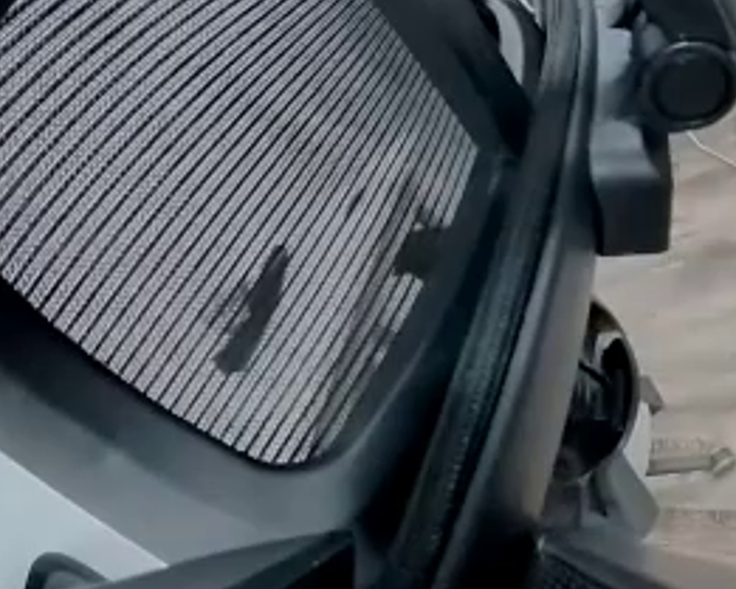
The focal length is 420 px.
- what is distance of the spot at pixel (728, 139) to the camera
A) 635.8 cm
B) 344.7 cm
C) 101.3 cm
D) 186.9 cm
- C)
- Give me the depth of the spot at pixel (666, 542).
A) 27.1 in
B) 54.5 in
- A)
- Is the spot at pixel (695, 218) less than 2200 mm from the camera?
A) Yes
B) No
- A)
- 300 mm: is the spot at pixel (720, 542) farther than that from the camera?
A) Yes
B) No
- A)
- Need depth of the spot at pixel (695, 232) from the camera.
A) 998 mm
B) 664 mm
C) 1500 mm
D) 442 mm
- A)
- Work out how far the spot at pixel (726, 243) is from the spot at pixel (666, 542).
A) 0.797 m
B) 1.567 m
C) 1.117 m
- A)
